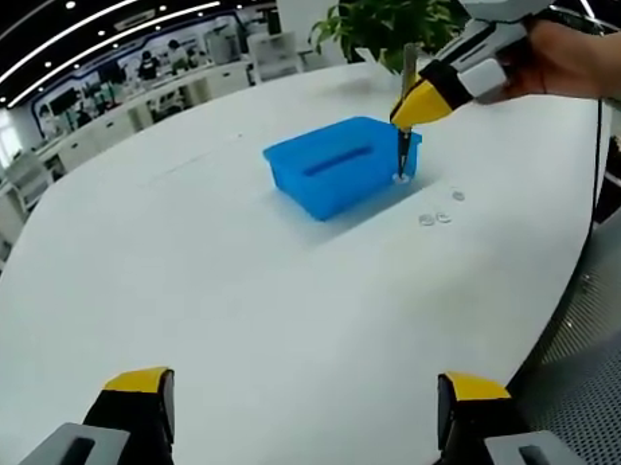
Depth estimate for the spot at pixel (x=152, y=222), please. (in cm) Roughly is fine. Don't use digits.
thirty-six centimetres
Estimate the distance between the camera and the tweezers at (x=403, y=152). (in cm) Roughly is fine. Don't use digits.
twenty-three centimetres
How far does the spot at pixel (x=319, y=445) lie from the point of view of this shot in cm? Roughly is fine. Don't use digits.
fourteen centimetres
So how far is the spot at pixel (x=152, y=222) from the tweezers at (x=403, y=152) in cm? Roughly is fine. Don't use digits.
thirty-four centimetres
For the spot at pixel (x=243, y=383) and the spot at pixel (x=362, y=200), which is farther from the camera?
the spot at pixel (x=362, y=200)
